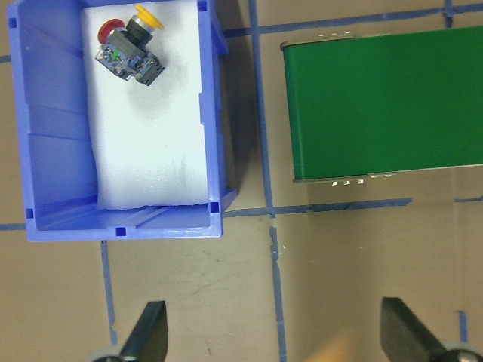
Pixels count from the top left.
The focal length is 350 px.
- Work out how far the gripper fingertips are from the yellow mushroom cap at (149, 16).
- 13.4 inches
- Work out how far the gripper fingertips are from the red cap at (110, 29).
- 15.1 inches
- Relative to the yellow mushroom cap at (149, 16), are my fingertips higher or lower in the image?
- lower
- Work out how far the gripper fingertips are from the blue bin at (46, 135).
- 12.9 inches
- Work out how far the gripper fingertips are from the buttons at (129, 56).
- 12.8 inches
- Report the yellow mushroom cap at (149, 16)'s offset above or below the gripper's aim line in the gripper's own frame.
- up 8.3 inches
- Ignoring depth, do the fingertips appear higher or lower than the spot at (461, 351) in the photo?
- higher
